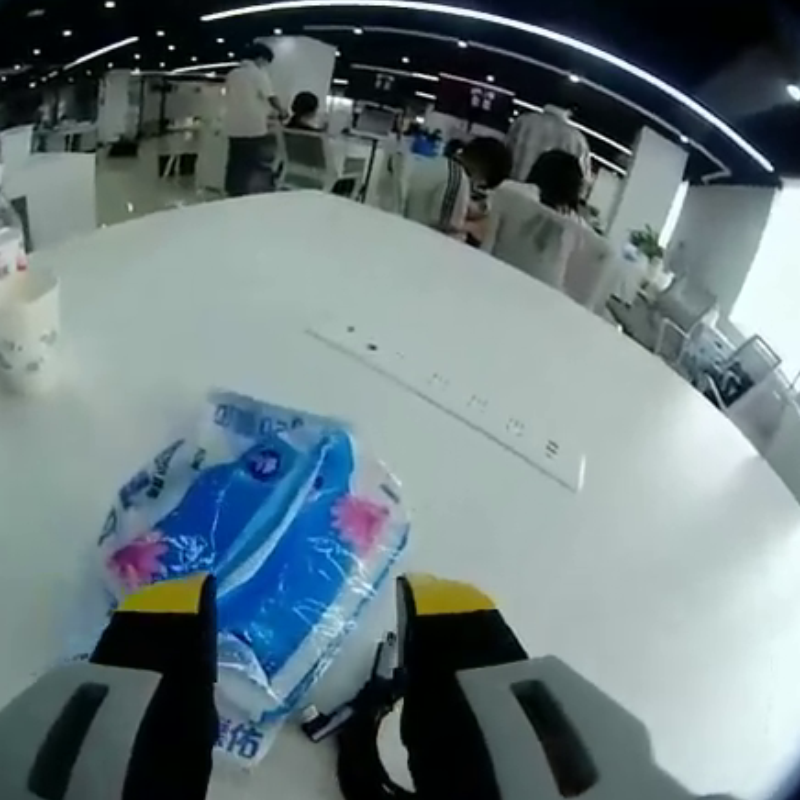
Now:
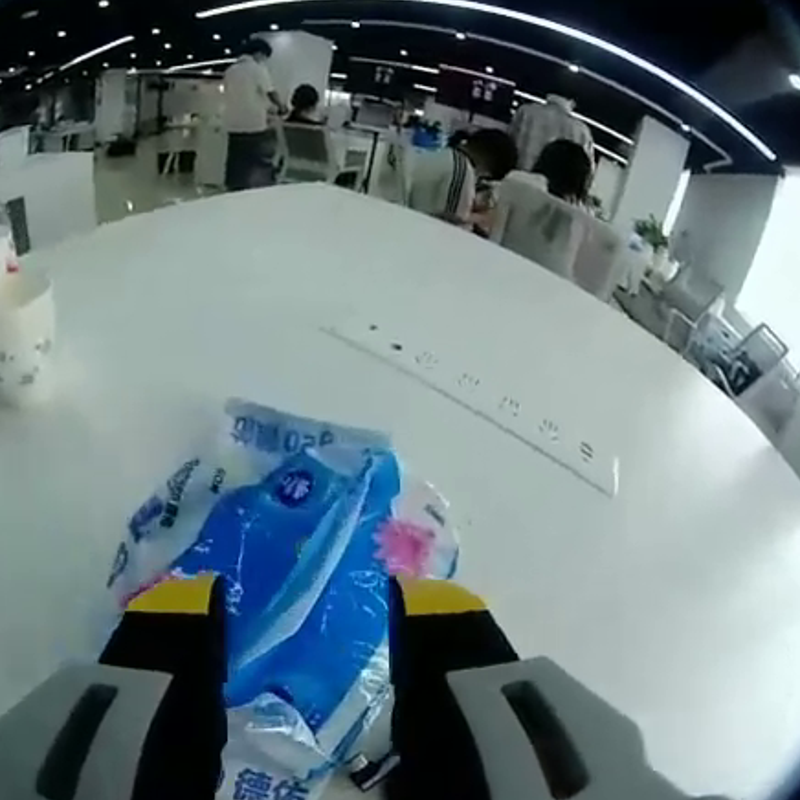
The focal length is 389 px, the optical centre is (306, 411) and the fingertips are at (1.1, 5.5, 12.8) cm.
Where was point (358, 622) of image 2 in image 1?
[314, 584]
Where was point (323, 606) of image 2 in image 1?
[280, 563]
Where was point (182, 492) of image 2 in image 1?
[167, 468]
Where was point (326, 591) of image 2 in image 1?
[282, 548]
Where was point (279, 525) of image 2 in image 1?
[249, 496]
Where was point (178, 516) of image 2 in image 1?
[163, 488]
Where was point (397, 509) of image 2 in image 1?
[354, 486]
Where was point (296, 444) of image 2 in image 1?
[269, 429]
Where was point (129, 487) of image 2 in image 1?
[121, 462]
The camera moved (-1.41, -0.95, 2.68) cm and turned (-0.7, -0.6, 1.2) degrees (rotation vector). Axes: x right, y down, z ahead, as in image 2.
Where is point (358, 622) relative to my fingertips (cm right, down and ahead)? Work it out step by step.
In image 1: (314, 584)
Lens distortion: too large to triangulate
Depth by eye ≈ 13.6 cm
Right of the camera ≈ 2.1 cm
Down from the camera ≈ 8.4 cm
From the fingertips = (right, down, depth) - fingertips = (2.1, 8.4, 13.6) - (1.1, 5.5, 12.8) = (1.0, 2.9, 0.8) cm
Between the fingers? no
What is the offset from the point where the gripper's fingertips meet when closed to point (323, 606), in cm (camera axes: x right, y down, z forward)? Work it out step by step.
In image 1: (280, 563)
Lens distortion: too large to triangulate
Depth by eye ≈ 13.8 cm
Right of the camera ≈ 0.7 cm
Down from the camera ≈ 7.6 cm
From the fingertips = (right, down, depth) - fingertips = (0.7, 7.6, 13.8) - (1.1, 5.5, 12.8) = (-0.4, 2.1, 1.0) cm
Between the fingers? no
